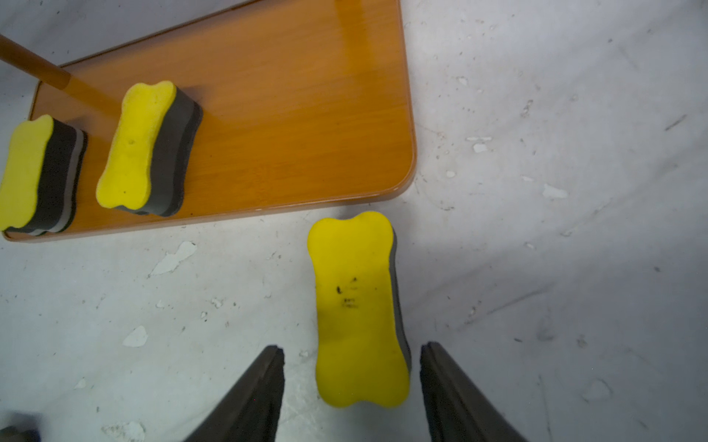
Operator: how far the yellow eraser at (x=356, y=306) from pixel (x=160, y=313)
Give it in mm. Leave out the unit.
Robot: 125
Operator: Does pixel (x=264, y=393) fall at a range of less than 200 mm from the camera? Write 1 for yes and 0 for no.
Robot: 1
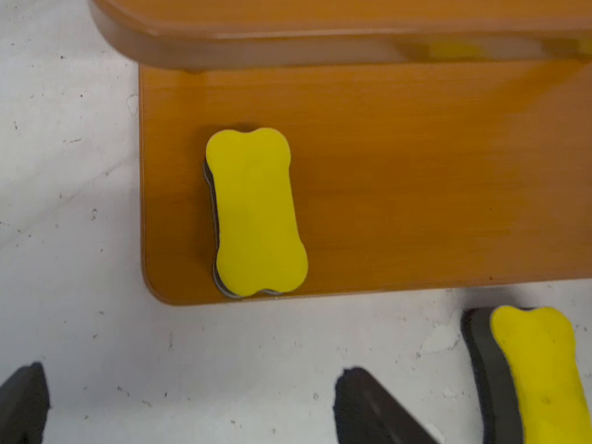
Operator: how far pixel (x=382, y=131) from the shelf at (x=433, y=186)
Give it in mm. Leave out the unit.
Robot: 37
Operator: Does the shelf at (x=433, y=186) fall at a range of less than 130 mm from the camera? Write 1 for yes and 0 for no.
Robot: 0
